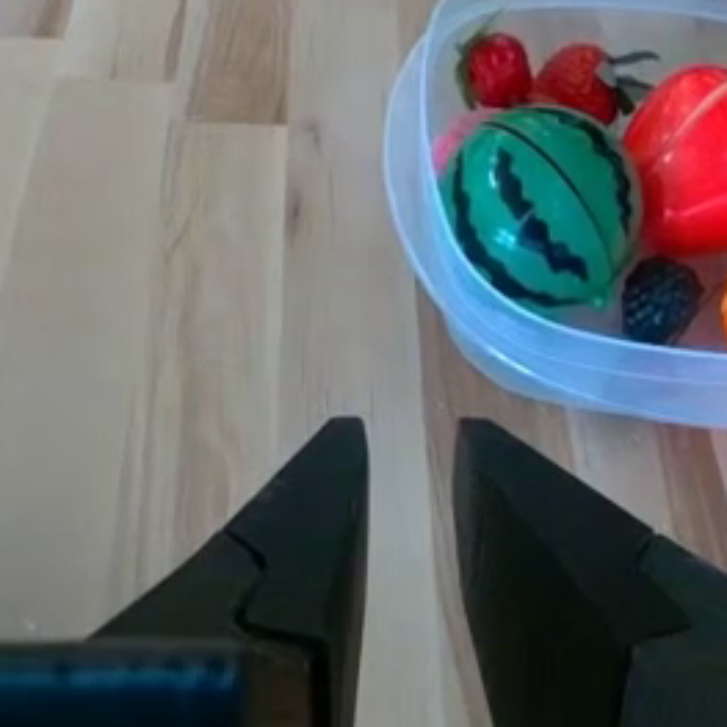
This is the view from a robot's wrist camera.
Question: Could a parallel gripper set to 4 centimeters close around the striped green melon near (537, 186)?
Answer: No

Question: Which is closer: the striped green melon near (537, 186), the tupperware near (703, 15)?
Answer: striped green melon

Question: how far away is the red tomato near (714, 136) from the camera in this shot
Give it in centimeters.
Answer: 25.6

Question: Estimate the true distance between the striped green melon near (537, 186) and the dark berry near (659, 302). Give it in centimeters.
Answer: 6.0

